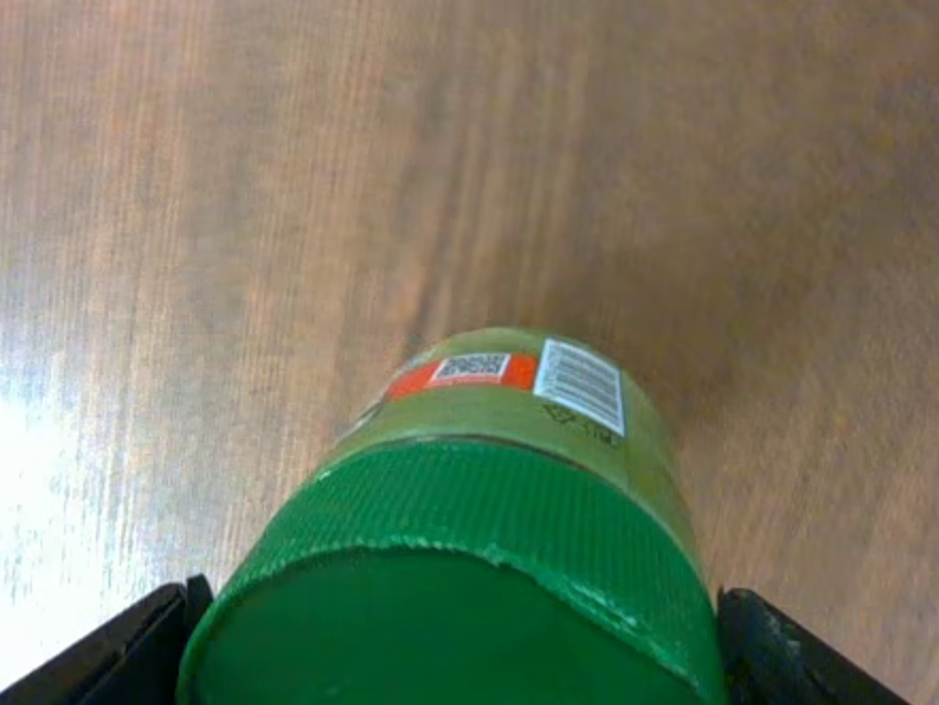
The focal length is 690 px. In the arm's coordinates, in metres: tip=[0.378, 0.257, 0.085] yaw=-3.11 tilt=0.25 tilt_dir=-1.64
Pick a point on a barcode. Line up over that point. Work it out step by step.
Barcode: at (575, 378)
Going straight down, the gripper lands at: (443, 628)
Offset right in the picture ≈ 0.023 m
Offset up in the picture ≈ 0.030 m
Picture right, in the arm's axes = (cos(yaw), sin(yaw)) = (cos(-3.11), sin(-3.11)) = (-1.000, -0.032)
Picture up, in the arm's axes = (-sin(yaw), cos(yaw)) = (0.032, -1.000)
Move = offset right * picture right + offset up * picture up = 0.023 * (-1.000, -0.032) + 0.030 * (0.032, -1.000) = (-0.022, -0.031) m
New position = tip + move = (0.378, 0.257) + (-0.022, -0.031) = (0.356, 0.226) m
Distance to move = sqrt((-0.022)^2 + (-0.031)^2) = 0.038 m
Lined up to begin with (within 0.02 m)? 0.038 >= 0.02, so no
